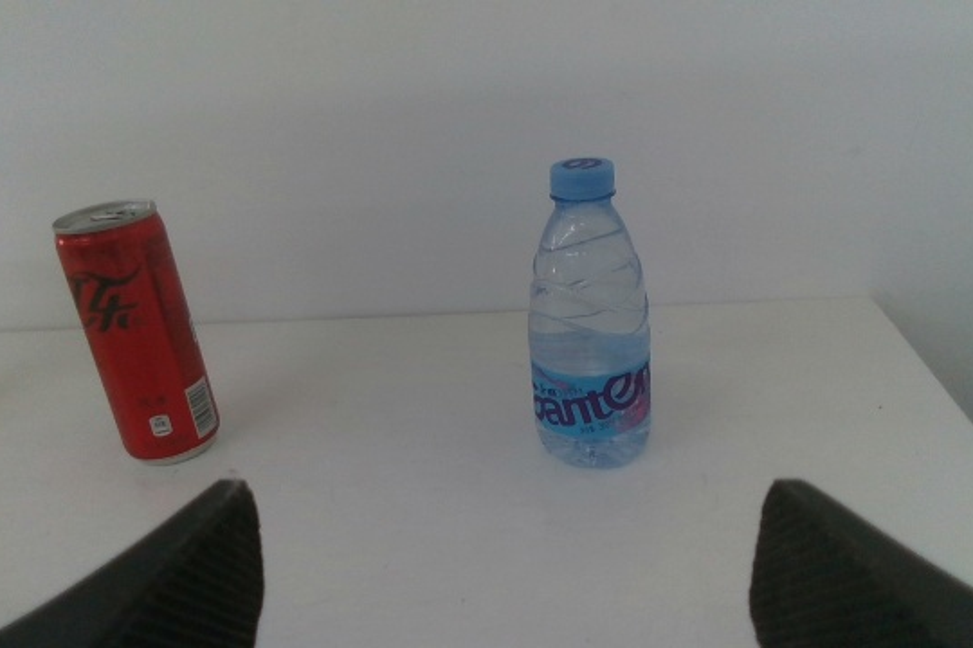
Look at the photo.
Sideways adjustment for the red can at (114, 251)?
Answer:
0.189 meters to the left.
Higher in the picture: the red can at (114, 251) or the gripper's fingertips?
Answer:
The red can at (114, 251).
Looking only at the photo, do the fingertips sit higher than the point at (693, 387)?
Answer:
No.
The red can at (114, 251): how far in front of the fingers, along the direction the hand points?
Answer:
Approx. 0.308 meters.
